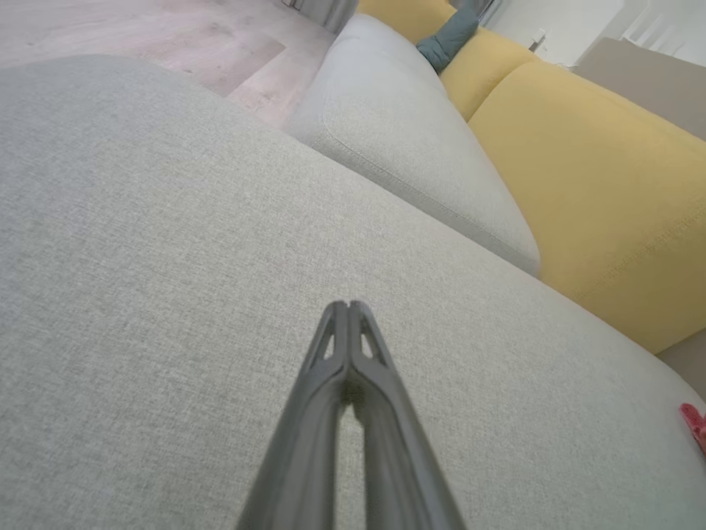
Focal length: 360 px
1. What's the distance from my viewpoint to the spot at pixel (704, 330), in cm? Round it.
~75 centimetres.
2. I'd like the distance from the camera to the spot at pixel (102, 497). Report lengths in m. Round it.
~0.12 metres.
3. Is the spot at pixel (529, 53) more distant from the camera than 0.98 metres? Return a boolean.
True
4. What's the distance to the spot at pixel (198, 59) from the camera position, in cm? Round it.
~135 centimetres.
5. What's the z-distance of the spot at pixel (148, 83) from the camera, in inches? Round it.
~13 inches.
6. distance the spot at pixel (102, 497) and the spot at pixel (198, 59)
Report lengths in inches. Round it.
~62 inches.
